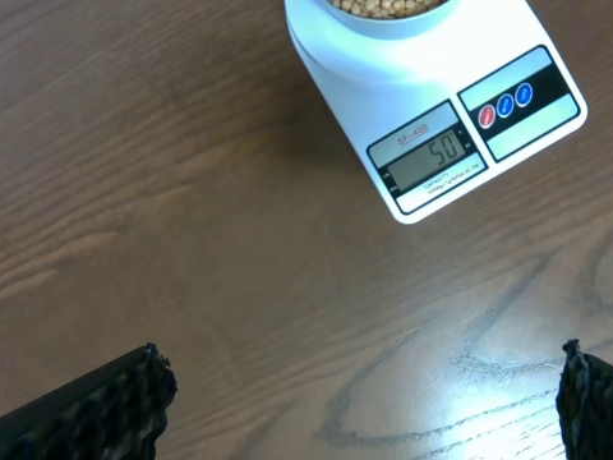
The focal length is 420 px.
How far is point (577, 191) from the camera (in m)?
0.292
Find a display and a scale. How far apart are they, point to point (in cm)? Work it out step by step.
Display: at (439, 152), depth ~ 28.5 cm
Scale: at (446, 83), depth ~ 28.2 cm
Gap in the image plane ~ 4.7 cm
Depth gap = 28.5 - 28.2 = 0.3 cm
Total distance = sqrt(gap in the image plane**2 + depth gap**2) = sqrt(4.7**2 + 0.3**2) = 4.7 cm
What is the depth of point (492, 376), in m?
0.291
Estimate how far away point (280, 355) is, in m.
0.307
